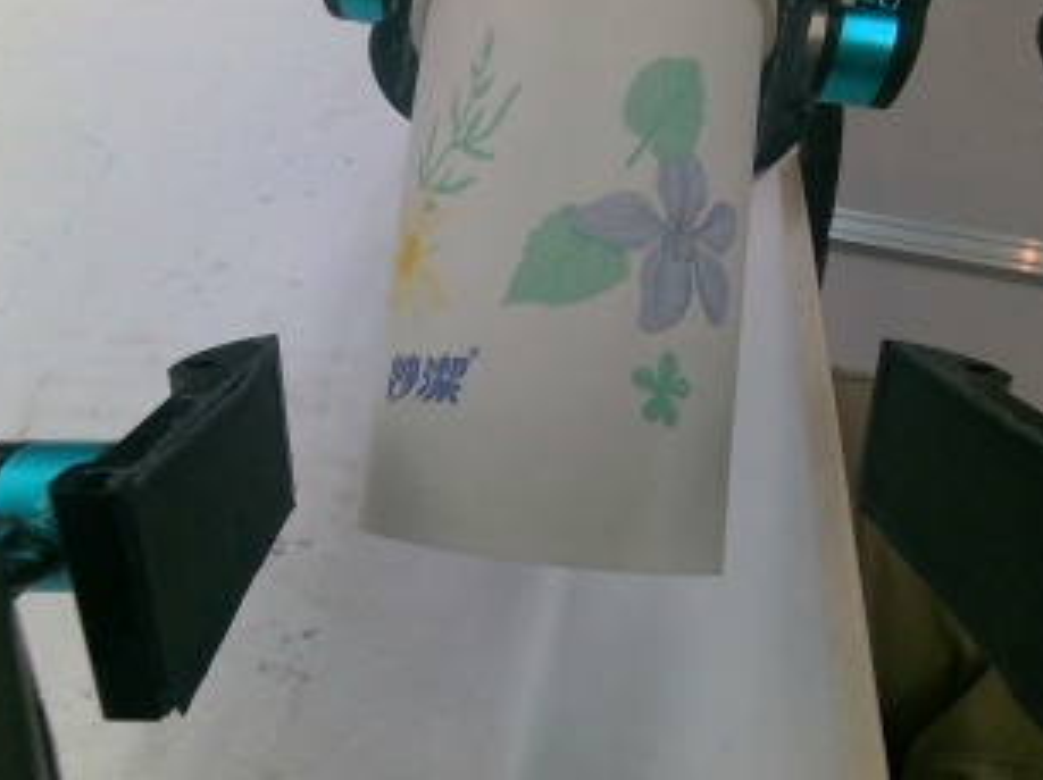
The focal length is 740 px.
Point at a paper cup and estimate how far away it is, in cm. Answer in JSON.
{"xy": [553, 413], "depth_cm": 9.9}
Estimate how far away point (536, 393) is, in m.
0.099
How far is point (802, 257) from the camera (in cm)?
30.1
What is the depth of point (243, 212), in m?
0.317
